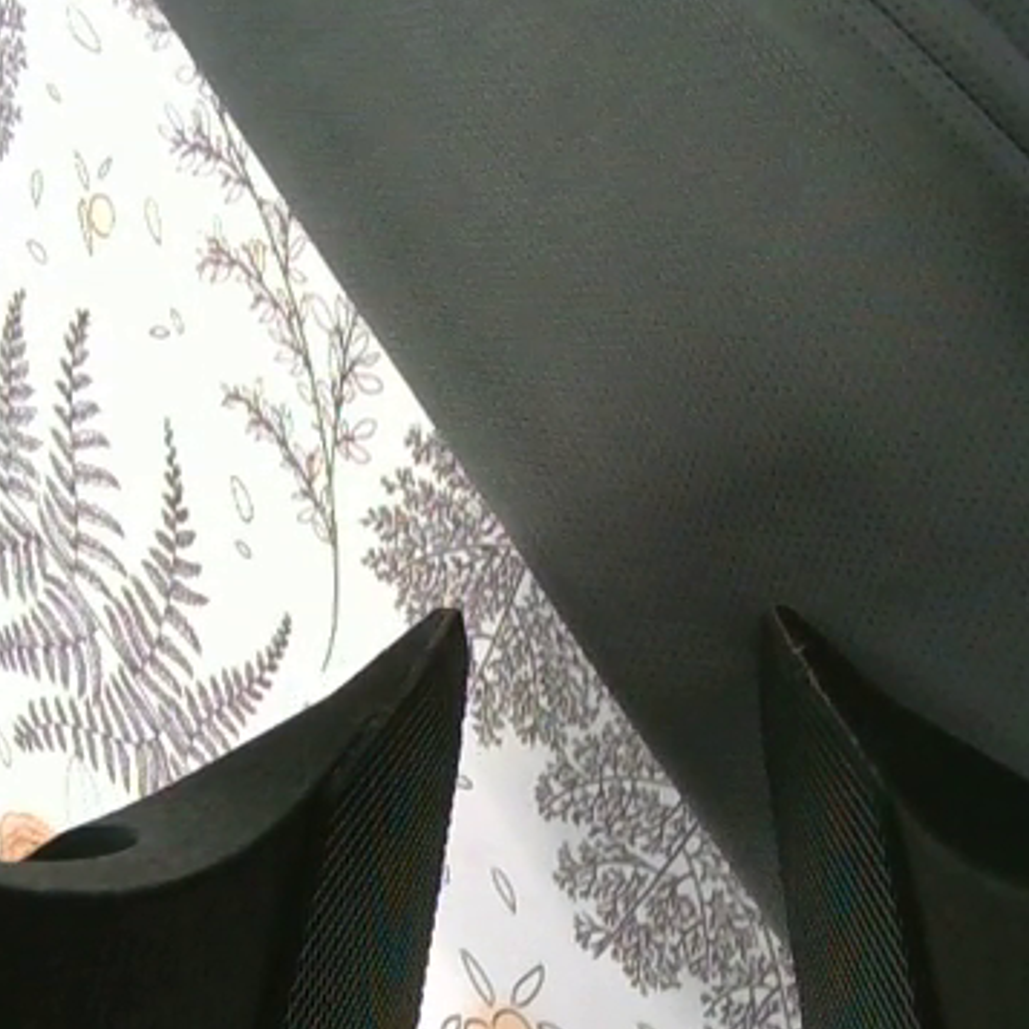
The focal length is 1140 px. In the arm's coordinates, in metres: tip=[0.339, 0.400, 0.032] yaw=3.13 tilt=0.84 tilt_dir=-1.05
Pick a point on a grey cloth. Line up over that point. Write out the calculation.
Grey cloth: at (955, 217)
Spot straight below the gripper: (648, 614)
Offset right in the image ≈ 0.040 m
Offset up in the image ≈ 0.052 m
Image right, in the arm's axes = (cos(yaw), sin(yaw)) = (cos(3.13), sin(3.13)) = (-1.000, 0.012)
Image up, in the arm's axes = (-sin(yaw), cos(yaw)) = (-0.012, -1.000)
Move = offset right × image right + offset up × image up = 0.040 × (-1.000, 0.012) + 0.052 × (-0.012, -1.000) = (-0.041, -0.052) m
New position = tip + move = (0.339, 0.400) + (-0.041, -0.052) = (0.298, 0.348) m
Distance to move = √((-0.041)² + (-0.052)²) = 0.066 m
Lined up to begin with (within 0.02 m)? 0.066 ≥ 0.02, so no
